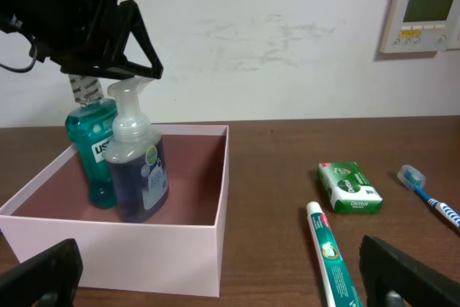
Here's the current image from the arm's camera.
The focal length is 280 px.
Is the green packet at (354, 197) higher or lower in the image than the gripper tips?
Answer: Higher.
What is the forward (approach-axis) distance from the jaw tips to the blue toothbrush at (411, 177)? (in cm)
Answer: About 27.0 cm.
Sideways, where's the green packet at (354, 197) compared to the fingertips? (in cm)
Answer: Right: 17.4 cm.
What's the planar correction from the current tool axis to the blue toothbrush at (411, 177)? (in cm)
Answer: Right: 28.1 cm / down: 12.3 cm.
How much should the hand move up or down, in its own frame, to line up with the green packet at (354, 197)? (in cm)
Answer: Down: 12.0 cm.
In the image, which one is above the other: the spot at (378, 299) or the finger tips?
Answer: The finger tips.
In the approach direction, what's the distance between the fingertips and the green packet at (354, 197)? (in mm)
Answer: About 216 mm.
